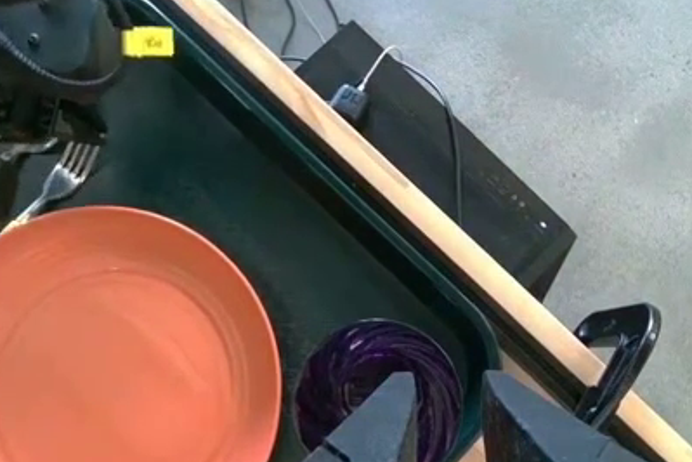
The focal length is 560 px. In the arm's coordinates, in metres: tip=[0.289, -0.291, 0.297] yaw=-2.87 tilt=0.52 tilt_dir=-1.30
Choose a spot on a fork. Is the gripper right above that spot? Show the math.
Fork: pixel (75, 164)
Where the gripper would land: (416, 389)
Gap right in the picture ~ -0.254 m
Gap up in the picture ~ 0.165 m
Picture right, in the arm's axes = (cos(yaw), sin(yaw)) = (cos(-2.87), sin(-2.87)) = (-0.963, -0.268)
Picture up, in the arm's axes = (-sin(yaw), cos(yaw)) = (0.268, -0.963)
Move = gap right * picture right + gap up * picture up = -0.254 * (-0.963, -0.268) + 0.165 * (0.268, -0.963) = (0.289, -0.091) m
Target = tip + move = (0.289, -0.291) + (0.289, -0.091) = (0.578, -0.382) m
Distance to move = sqrt(0.289**2 + (-0.091)**2) = 0.303 m
Lined up (within 0.02 m)? 0.303 >= 0.02, so no
